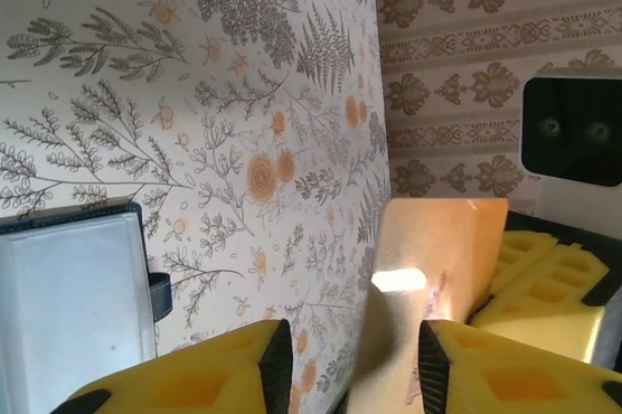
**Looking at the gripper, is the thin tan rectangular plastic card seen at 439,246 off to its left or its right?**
right

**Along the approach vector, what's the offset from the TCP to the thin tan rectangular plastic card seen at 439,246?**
Estimated 1.0 cm.

